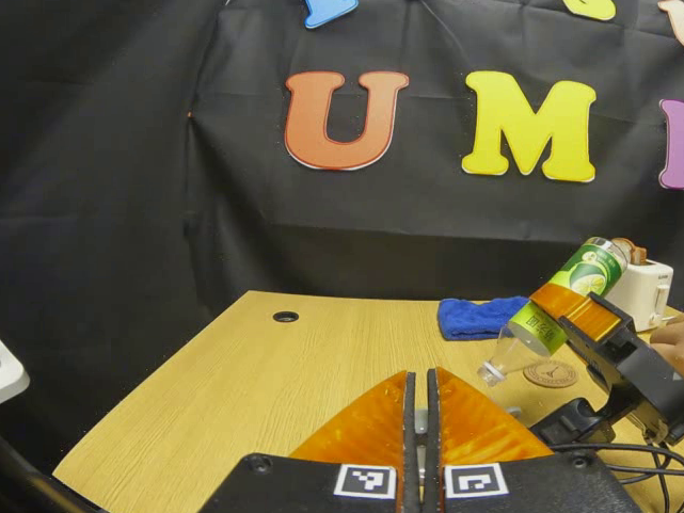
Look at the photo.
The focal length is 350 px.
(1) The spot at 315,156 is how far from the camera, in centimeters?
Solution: Around 77.9cm.
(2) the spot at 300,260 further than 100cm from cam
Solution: nope
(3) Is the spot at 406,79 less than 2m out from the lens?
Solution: yep
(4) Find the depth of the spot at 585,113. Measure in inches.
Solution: 24.0in, roughly.
